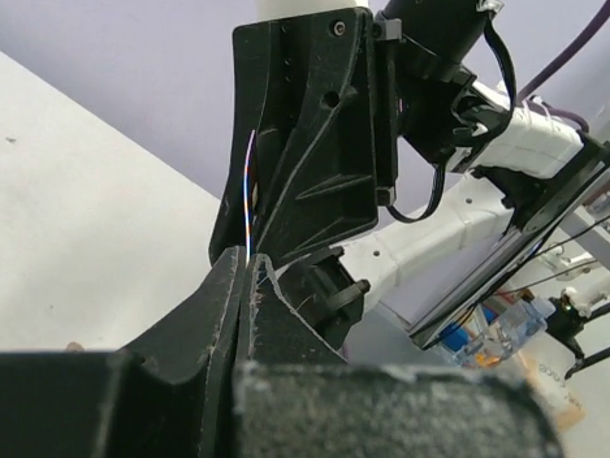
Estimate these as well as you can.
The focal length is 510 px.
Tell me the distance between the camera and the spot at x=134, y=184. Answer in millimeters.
about 682 mm

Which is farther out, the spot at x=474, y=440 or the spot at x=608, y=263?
the spot at x=608, y=263

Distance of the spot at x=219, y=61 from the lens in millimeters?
about 741 mm

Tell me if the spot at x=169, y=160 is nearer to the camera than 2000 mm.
yes

